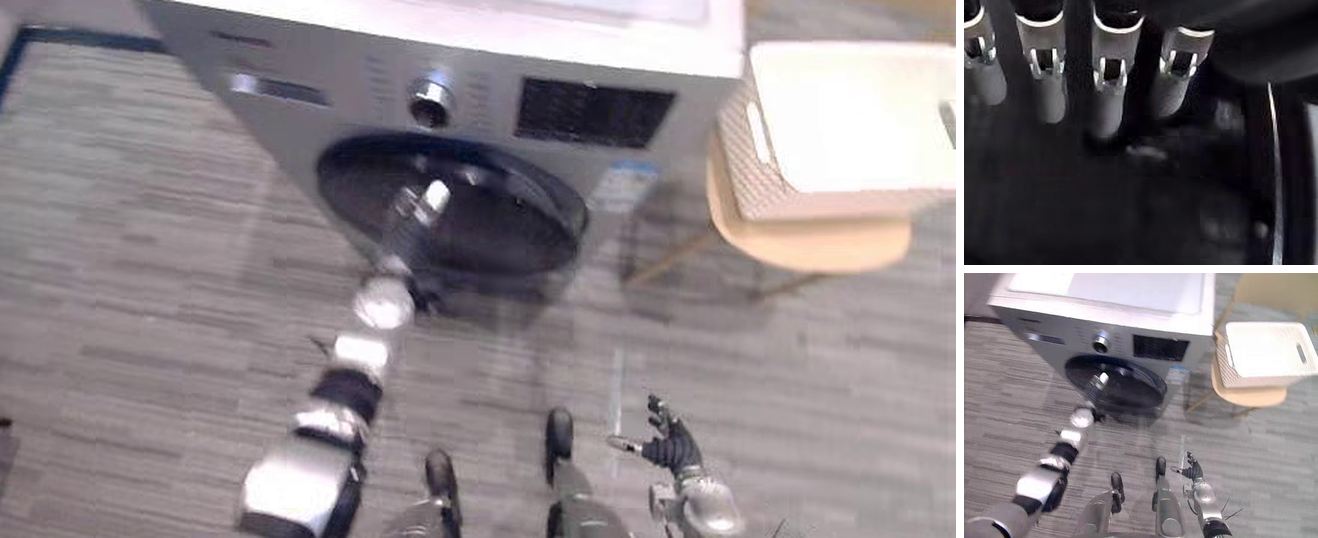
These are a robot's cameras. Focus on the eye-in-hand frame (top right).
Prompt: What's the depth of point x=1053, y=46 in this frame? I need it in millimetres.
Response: 141 mm.

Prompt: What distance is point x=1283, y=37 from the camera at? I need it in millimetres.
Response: 74 mm.

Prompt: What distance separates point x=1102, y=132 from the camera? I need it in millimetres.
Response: 172 mm.

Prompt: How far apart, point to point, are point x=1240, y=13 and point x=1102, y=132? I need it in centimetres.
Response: 10.9 cm.

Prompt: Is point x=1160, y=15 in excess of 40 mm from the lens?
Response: Yes.

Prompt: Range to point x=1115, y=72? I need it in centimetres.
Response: 13.9 cm.

